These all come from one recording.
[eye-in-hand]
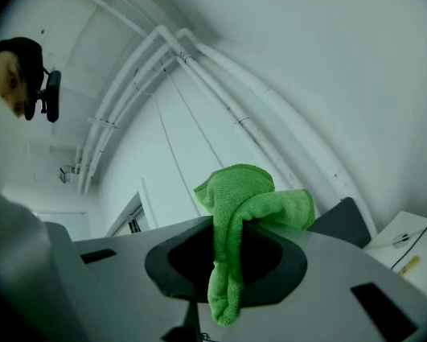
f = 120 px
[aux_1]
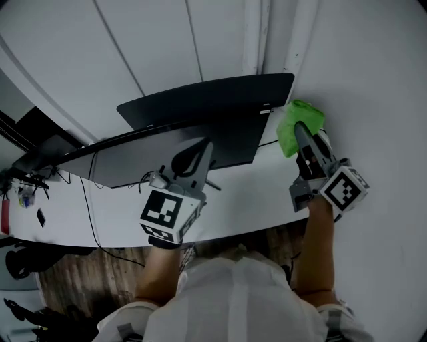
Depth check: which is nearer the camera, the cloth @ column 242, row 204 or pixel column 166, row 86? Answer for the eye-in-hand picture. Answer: The cloth @ column 242, row 204.
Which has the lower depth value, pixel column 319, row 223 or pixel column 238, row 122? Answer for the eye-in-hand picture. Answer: Pixel column 319, row 223.
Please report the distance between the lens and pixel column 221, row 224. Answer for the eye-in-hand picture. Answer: 95 millimeters.
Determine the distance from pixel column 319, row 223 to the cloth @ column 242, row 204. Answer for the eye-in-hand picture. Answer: 452 millimeters.
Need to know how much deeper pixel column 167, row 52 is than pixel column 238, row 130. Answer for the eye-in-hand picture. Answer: 362 millimeters.
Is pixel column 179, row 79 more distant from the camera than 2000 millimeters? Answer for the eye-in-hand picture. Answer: No.
